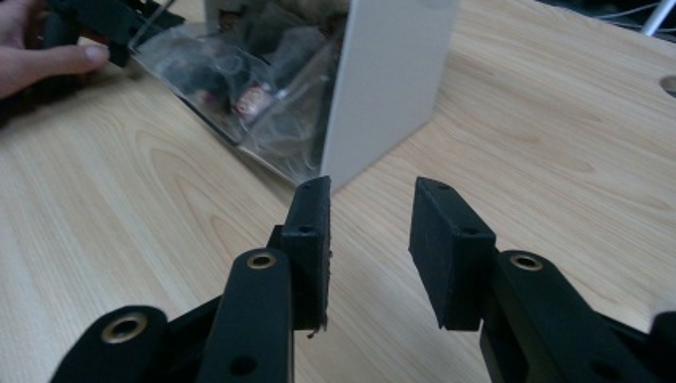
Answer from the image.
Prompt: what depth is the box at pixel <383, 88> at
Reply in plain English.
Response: Its depth is about 0.208m.

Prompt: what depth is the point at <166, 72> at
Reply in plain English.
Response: Its depth is about 0.199m.

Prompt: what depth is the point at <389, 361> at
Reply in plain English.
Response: Its depth is about 0.171m.

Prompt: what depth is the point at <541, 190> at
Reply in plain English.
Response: Its depth is about 0.240m.

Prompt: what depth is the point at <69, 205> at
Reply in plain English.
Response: Its depth is about 0.235m.

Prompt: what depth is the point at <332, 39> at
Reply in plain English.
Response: Its depth is about 0.175m.

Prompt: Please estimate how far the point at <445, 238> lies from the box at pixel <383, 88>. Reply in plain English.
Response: Around 0.148m, point to point.

